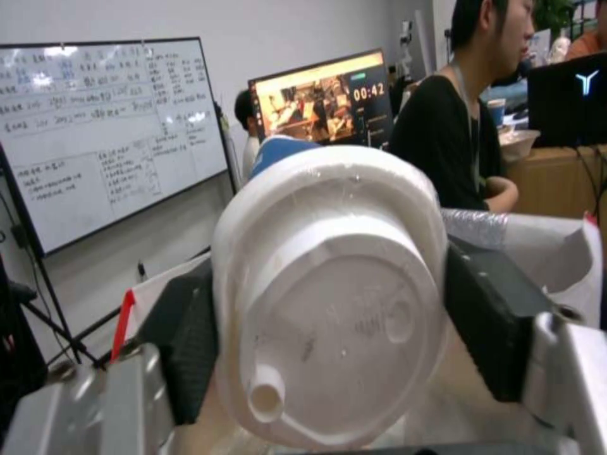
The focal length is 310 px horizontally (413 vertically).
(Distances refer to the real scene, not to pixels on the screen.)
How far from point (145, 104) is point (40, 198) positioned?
2.673 ft

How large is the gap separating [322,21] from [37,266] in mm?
3705

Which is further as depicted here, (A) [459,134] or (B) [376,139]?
(B) [376,139]

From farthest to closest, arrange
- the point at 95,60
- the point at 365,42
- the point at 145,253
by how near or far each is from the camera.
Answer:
the point at 365,42 > the point at 145,253 > the point at 95,60

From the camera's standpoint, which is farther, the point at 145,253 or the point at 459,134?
the point at 145,253

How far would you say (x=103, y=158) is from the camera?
202.0 cm

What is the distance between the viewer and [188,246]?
2.804 metres

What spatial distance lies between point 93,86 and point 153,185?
1.986 ft

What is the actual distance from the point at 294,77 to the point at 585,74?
1113 millimetres

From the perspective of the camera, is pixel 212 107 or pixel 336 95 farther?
pixel 212 107

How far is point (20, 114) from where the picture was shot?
1.690 m

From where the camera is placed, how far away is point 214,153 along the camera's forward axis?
2765 millimetres

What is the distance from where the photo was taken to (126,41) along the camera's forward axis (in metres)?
2.136

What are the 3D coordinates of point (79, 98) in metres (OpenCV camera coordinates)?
(-1.392, -0.619, 1.910)

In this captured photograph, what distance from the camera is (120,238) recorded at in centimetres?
231.1

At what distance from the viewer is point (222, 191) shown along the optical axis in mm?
3094

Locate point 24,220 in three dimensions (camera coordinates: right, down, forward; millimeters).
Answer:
(-1552, -38, 1711)

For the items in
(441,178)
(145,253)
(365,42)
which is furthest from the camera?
(365,42)

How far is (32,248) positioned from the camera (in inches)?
68.61

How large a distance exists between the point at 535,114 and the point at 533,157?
157 millimetres

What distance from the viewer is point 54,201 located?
5.950 feet

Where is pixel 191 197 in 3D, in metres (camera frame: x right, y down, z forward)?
(-1.006, -0.221, 2.802)

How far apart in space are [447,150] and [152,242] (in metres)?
2.360
